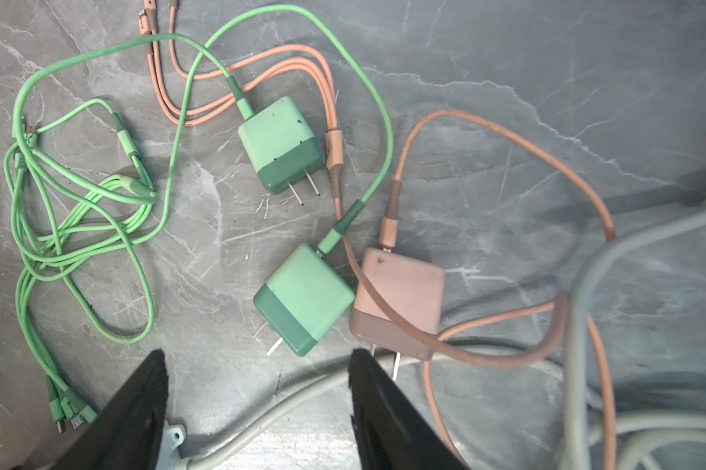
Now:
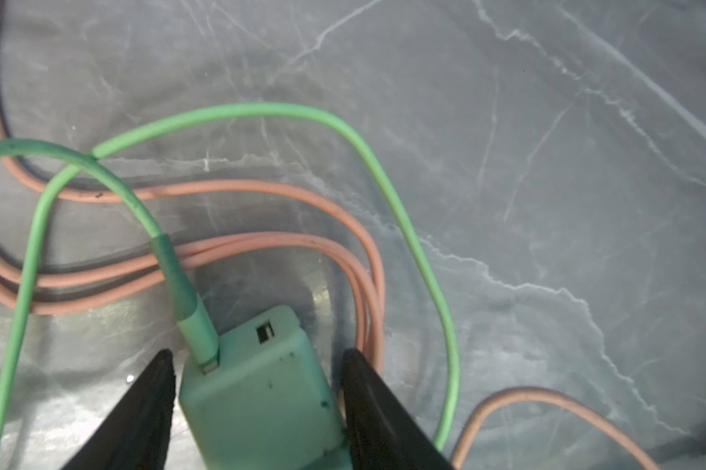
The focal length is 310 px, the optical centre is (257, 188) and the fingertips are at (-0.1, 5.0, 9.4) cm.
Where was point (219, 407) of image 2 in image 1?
[253, 126]
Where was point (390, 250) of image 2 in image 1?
[350, 76]
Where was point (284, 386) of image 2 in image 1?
[279, 114]
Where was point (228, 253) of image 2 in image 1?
[259, 81]
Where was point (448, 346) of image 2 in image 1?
[383, 119]
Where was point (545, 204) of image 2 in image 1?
[458, 32]
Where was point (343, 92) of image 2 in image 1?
[314, 8]
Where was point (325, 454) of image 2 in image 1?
[301, 142]
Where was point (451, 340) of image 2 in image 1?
[384, 115]
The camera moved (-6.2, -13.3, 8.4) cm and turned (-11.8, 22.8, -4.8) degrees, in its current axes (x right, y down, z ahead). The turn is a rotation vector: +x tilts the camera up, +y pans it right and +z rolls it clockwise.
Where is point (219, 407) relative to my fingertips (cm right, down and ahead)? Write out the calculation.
In image 1: (253, 126)
Lens distortion: small
Without the rotation = (253, 126) rotated by (11.8, -22.8, 4.8) degrees = (126, 40)
Shift in y = 40 − 407 = -367 px
Pixels from centre = 40 − 188 = -148 px
Depth = (focal length × move down − pixels from centre × move ahead) / shift = (310 × (-13.3) − (-148) × 8.4) / (-367) = (-4123 − (-1243.2)) / (-367) = -2879.8 / (-367) = 7.8 cm
Right of the camera ≈ -1.0 cm
Down from the camera ≈ 5.2 cm
From the fingertips = (right, down, depth) − fingertips = (-1.0, 5.2, 7.8) − (-0.1, 5.0, 9.4) = (-0.9, 0.2, -1.6) cm
Between the fingers? yes
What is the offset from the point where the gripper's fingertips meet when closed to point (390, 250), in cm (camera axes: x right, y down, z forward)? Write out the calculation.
In image 1: (350, 76)
Lens distortion: small
Without the rotation = (350, 76) rotated by (11.8, -22.8, 4.8) degrees = (239, 7)
Shift in y = 7 − 250 = -243 px
Pixels from centre = 7 − 188 = -181 px
Depth = (focal length × move down − pixels from centre × move ahead) / shift = (310 × (-13.3) − (-181) × 8.4) / (-243) = (-4123 − (-1520.4)) / (-243) = -2602.6 / (-243) = 10.7 cm
Right of the camera = (x − centre x) × depth / focal length = (390 − 257) × 10.7 / 310 = 4.6 cm
Down from the camera = (y − centre y) × depth / focal length = (250 − 188) × 10.7 / 310 = 2.1 cm
From the fingertips = (right, down, depth) − fingertips = (4.6, 2.1, 10.7) − (-0.1, 5.0, 9.4) = (4.7, -2.9, 1.3) cm
Between the fingers? no
